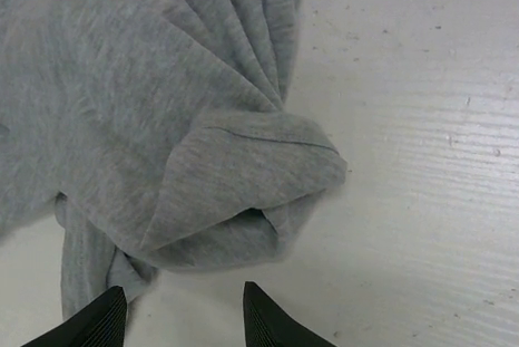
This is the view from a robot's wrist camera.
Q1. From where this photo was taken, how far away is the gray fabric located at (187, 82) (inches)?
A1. 6.7 inches

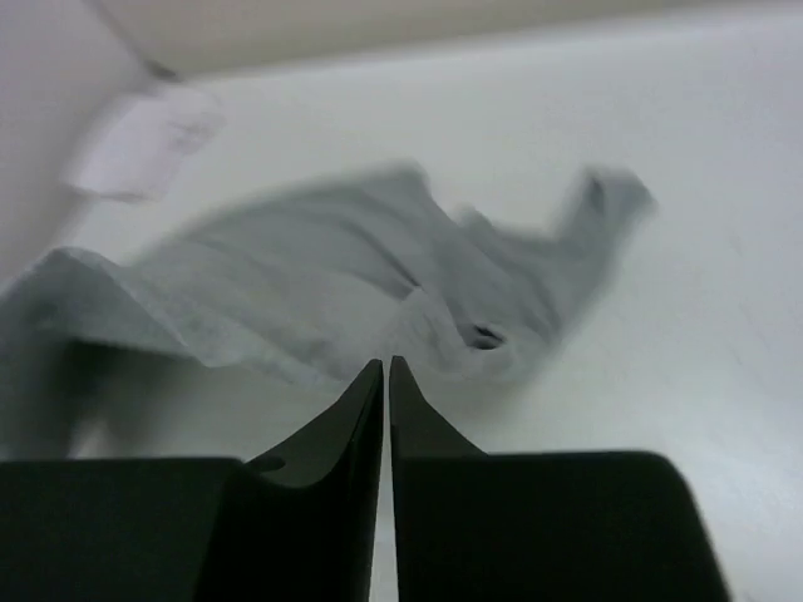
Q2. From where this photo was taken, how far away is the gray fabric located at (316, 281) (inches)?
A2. 15.8 inches

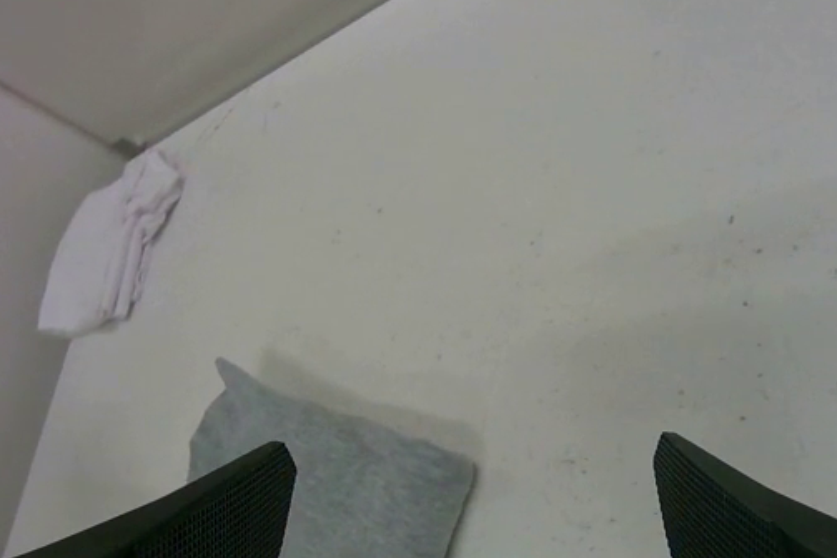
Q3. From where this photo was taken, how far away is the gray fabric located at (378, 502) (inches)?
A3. 12.7 inches

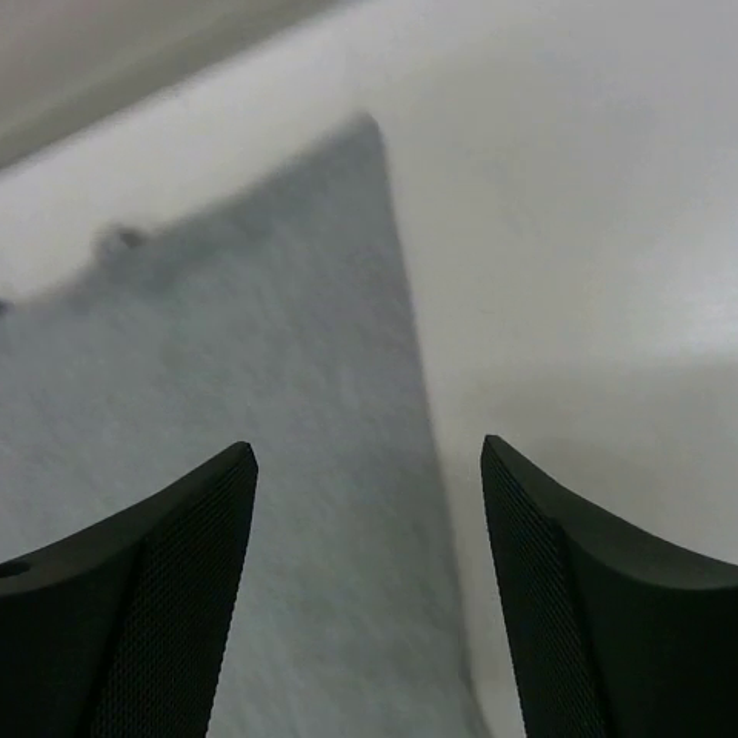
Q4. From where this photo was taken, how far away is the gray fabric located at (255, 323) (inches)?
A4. 10.8 inches

